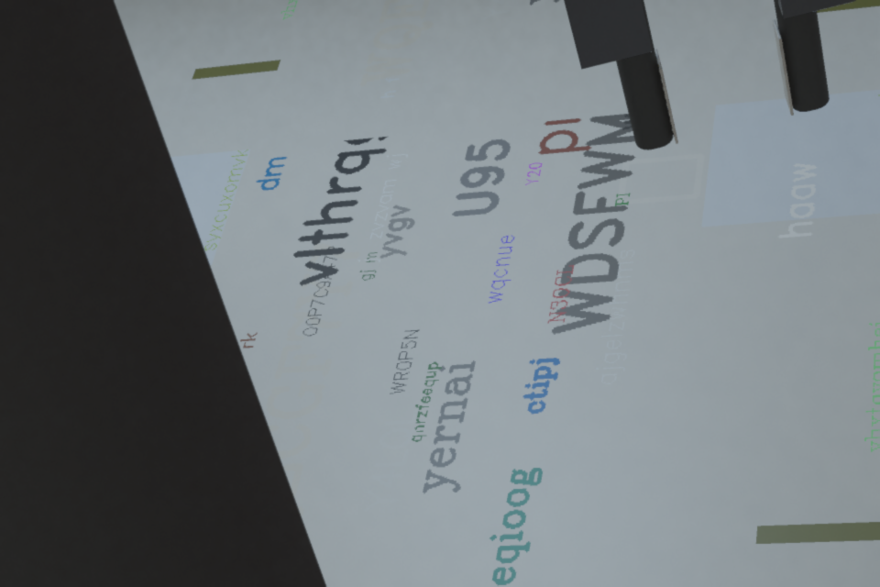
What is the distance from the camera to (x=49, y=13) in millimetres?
205

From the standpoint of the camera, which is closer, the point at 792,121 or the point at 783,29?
the point at 783,29

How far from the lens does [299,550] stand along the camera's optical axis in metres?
0.26

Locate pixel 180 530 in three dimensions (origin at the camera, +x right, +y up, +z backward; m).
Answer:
(-0.029, -0.026, -0.233)

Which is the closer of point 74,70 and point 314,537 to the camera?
point 74,70

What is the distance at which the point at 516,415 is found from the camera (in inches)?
34.53

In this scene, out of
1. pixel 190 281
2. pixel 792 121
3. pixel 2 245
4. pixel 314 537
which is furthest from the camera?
pixel 792 121

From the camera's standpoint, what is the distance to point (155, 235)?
0.738ft

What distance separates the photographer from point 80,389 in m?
0.22

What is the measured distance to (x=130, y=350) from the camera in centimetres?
22.1

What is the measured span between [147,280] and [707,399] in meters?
0.65

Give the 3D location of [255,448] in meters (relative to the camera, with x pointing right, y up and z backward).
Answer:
(-0.022, -0.018, -0.248)

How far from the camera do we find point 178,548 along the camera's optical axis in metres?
0.23

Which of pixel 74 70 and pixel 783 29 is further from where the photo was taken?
pixel 783 29

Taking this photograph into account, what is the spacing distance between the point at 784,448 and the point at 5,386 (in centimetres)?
64.4

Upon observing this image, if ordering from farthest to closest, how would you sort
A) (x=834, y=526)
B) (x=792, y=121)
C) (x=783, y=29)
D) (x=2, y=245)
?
(x=792, y=121), (x=834, y=526), (x=783, y=29), (x=2, y=245)

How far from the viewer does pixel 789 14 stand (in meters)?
0.65

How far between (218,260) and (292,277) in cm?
4.4

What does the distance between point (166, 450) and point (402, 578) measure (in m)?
0.61

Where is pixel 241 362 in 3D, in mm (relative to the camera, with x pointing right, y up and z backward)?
(-23, -8, -246)

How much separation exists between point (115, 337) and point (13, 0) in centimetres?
3.8

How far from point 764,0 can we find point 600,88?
9.3 centimetres

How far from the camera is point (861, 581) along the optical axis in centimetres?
77.3
